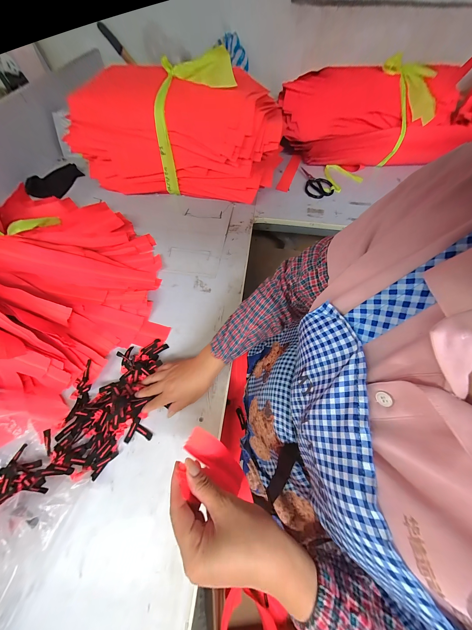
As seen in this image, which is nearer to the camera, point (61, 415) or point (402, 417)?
point (402, 417)

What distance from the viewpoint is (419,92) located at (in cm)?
67.1

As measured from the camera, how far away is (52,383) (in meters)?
0.417

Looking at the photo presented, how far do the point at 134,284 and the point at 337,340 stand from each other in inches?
19.93

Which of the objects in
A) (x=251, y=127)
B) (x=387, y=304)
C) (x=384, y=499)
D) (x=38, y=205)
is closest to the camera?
(x=384, y=499)

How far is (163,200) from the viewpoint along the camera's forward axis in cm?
73.1

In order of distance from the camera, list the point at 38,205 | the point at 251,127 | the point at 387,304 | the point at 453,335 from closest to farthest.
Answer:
the point at 453,335 → the point at 387,304 → the point at 251,127 → the point at 38,205

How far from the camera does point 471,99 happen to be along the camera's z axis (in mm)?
760

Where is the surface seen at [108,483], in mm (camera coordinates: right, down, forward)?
(-227, 301, 356)

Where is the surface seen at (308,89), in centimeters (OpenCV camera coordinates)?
(26.4, -81.4, 72.2)

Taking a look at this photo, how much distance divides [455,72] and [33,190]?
161.7 cm

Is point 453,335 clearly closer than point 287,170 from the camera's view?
Yes

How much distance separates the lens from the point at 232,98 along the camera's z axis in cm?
55.2

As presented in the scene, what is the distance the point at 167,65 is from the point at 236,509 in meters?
1.123

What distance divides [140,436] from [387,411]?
0.415 metres

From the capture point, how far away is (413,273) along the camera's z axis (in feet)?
0.496

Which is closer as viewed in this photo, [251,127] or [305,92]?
[251,127]

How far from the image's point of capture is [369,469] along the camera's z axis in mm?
145

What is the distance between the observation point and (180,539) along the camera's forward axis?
0.183m

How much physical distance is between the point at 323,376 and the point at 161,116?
825 millimetres

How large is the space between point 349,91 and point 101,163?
95.3cm

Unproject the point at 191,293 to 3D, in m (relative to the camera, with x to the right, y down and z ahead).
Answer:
(-0.122, -0.058, 0.545)

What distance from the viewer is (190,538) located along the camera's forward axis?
182 mm
